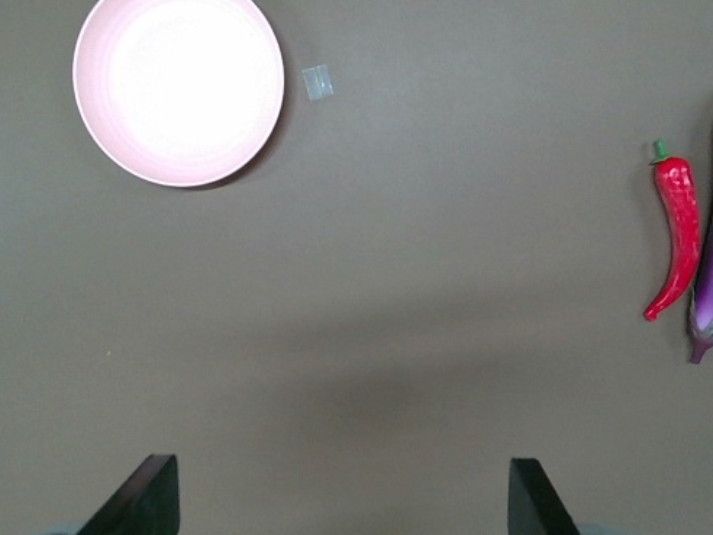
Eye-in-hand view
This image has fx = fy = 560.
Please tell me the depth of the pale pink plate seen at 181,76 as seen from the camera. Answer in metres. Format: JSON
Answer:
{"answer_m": 0.539}
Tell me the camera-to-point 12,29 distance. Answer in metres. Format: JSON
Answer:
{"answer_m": 0.551}
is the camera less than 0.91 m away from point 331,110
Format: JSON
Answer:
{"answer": true}
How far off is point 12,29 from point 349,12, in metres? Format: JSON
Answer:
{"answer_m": 0.329}
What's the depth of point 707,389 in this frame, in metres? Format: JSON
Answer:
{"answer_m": 0.556}
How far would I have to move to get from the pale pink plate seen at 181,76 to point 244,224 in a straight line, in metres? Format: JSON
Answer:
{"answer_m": 0.152}
